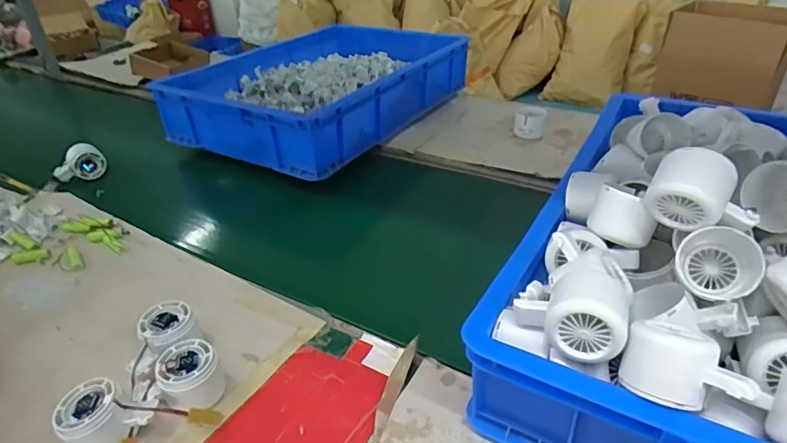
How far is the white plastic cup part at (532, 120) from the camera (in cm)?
96.2
